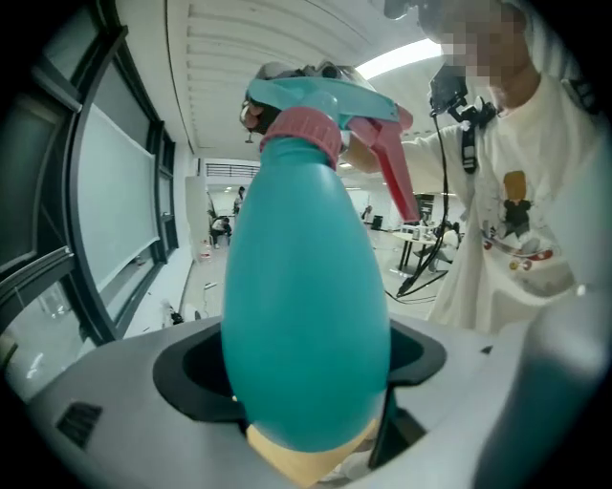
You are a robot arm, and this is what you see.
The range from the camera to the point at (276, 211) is 6.2 cm.
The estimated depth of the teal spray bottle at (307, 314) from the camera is 5.1 cm.
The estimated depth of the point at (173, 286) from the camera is 147.6 cm.
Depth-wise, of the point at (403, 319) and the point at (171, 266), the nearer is the point at (403, 319).
